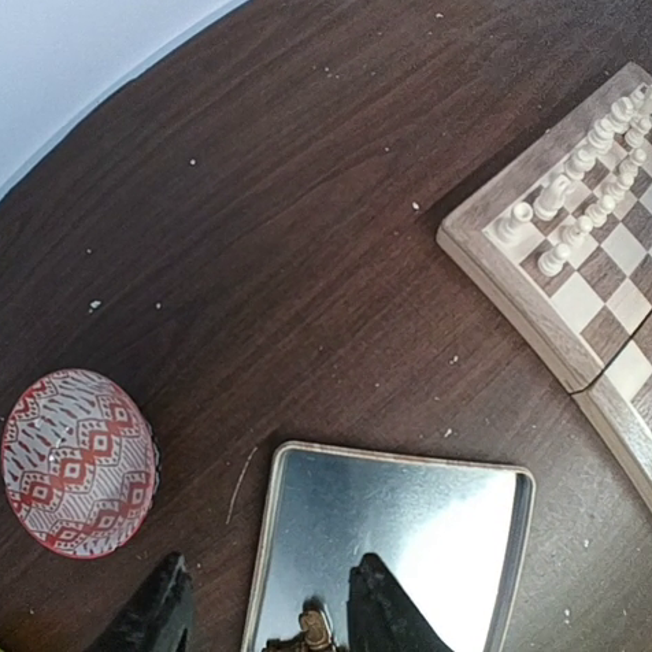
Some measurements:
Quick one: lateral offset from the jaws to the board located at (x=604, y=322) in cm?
Right: 21.7 cm
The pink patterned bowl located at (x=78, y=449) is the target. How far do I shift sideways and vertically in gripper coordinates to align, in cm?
Left: 13.7 cm, down: 11.4 cm
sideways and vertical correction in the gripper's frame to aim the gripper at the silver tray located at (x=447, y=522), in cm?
Right: 11.2 cm, down: 12.8 cm
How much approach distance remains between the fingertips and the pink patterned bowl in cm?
18.2 cm
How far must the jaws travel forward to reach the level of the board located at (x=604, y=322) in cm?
16.6 cm
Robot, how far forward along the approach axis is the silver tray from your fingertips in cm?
12.8 cm
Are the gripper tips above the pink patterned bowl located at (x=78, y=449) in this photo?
No
